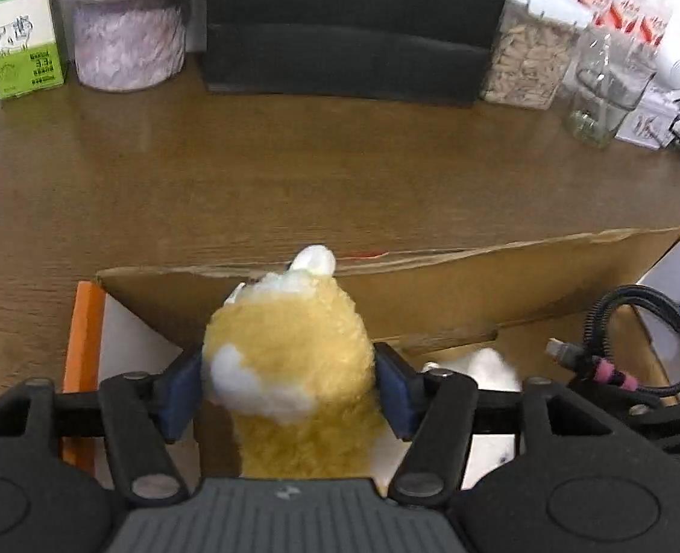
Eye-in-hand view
(1) how far away is the spot at pixel (161,354) from the camera in this shot
Solution: About 17.1 cm
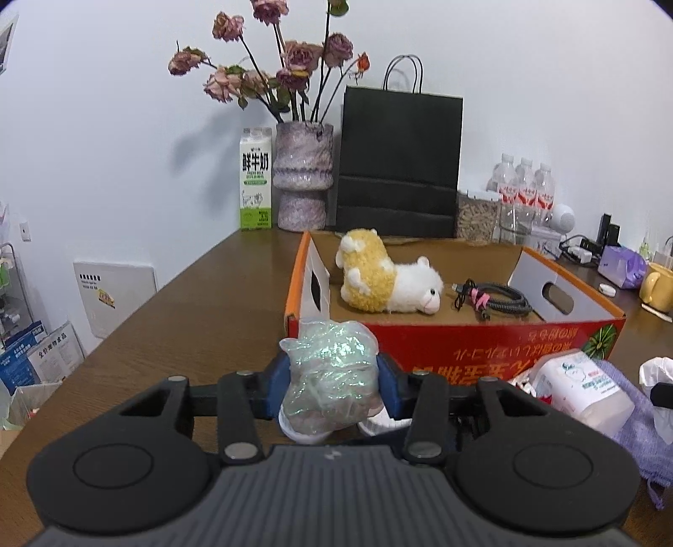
(2) how far away is the spot at pixel (272,195) from the camera in this shot
Solution: About 71.3 cm
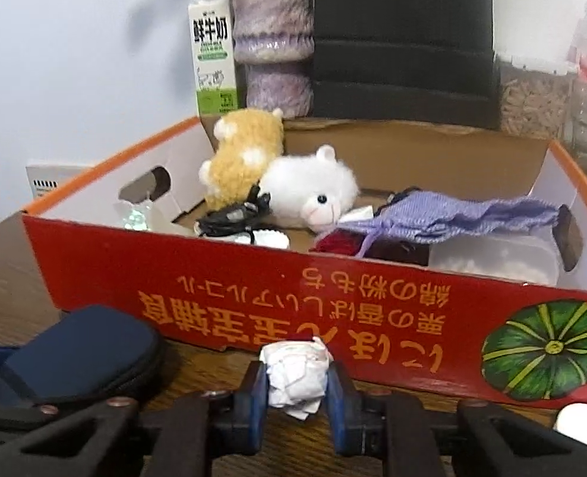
(3) how far away is the spot at pixel (35,235) from the camera in this shot
Solution: About 23.0 cm
